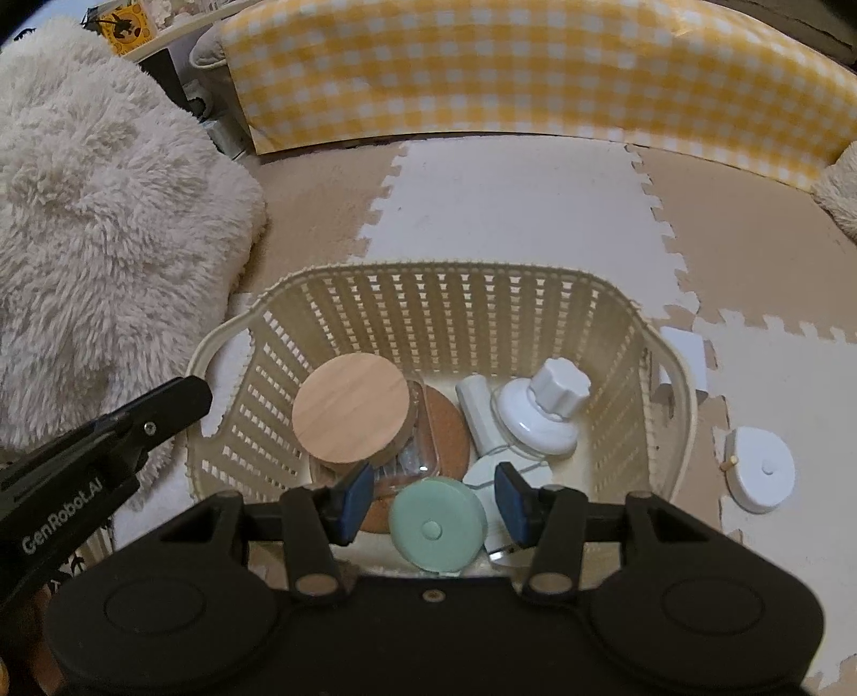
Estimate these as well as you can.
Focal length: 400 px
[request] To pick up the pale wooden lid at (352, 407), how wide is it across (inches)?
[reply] ~3 inches
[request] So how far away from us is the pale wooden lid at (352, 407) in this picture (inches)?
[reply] ~8 inches
